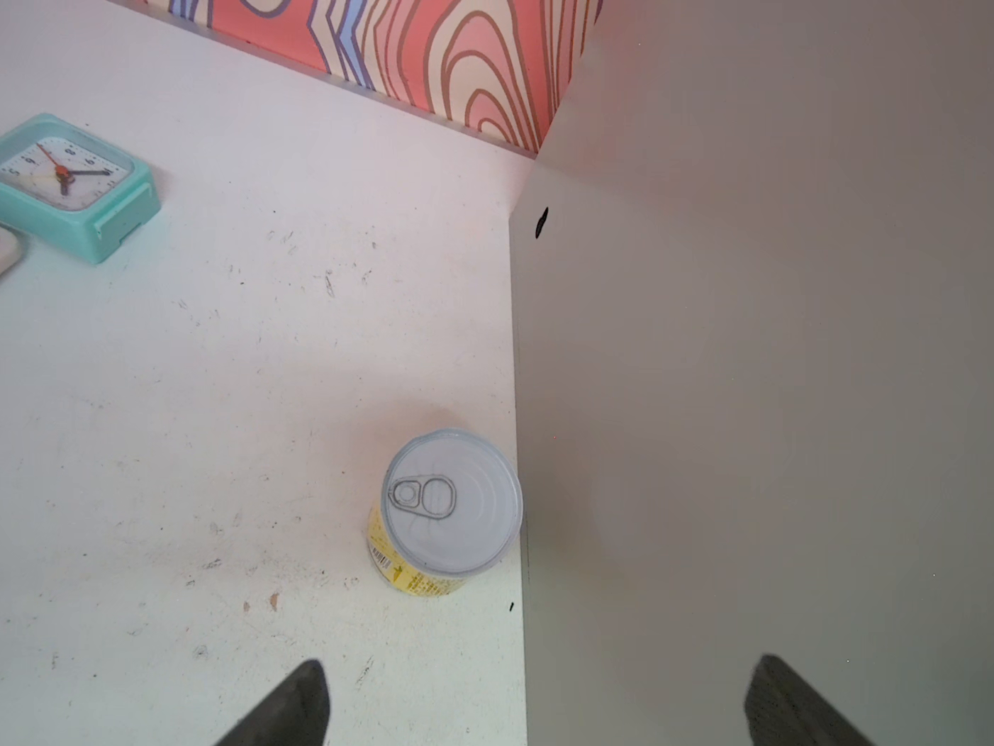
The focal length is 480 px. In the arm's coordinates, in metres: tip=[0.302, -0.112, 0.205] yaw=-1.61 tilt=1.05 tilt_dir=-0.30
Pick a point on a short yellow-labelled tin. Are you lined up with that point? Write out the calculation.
Short yellow-labelled tin: pixel (449, 508)
Where the gripper would land if lowered straight down: (376, 709)
Offset right in the image: about 0.014 m
Offset up in the image: about 0.083 m
Image right, in the arm's axes = (cos(yaw), sin(yaw)) = (cos(-1.61), sin(-1.61)) = (-0.039, -0.999)
Image up, in the arm's axes = (-sin(yaw), cos(yaw)) = (0.999, -0.039)
Move = offset right * image right + offset up * image up = 0.014 * (-0.039, -0.999) + 0.083 * (0.999, -0.039) = (0.082, -0.017) m
Target = tip + move = (0.302, -0.112) + (0.082, -0.017) = (0.384, -0.129) m
Length of the move = sqrt(0.082^2 + (-0.017)^2) = 0.084 m
Lined up (within 0.02 m)? 0.084 >= 0.02, so no
